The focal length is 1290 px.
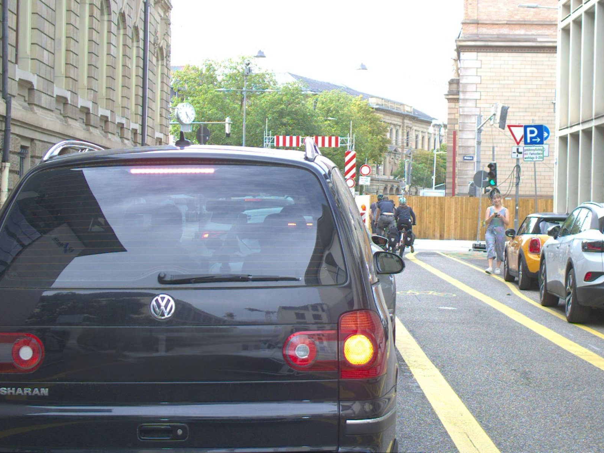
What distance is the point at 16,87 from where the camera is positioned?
25.7 meters

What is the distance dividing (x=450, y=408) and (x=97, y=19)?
28.6m

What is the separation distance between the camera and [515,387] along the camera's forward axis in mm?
10862

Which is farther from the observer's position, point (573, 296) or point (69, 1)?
point (69, 1)

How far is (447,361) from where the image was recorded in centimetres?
1248

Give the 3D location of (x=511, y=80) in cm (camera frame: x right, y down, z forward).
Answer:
(1038, -717, 6400)

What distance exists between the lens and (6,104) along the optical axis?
24747 millimetres

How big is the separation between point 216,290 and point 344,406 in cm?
297

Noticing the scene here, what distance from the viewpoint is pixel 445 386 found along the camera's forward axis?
10.8 m

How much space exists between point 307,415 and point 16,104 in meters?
21.8

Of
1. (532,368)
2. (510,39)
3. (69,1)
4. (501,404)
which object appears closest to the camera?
(501,404)

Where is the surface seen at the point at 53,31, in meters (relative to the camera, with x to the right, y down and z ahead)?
(-5.69, -4.45, 29.69)

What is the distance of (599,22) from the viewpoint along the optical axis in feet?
133

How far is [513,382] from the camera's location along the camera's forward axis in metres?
11.2

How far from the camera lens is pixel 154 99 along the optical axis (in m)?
47.1

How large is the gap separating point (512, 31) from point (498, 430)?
2252 inches

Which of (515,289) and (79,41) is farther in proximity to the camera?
(79,41)

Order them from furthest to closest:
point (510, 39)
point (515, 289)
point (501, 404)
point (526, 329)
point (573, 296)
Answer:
point (510, 39) > point (515, 289) > point (573, 296) > point (526, 329) > point (501, 404)

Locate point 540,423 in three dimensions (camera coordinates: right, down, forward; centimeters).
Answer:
(169, 139, 916)

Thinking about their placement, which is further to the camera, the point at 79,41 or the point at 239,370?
the point at 79,41

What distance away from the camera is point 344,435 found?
468 cm

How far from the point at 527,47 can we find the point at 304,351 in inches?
2402

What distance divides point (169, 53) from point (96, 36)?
15.2 meters
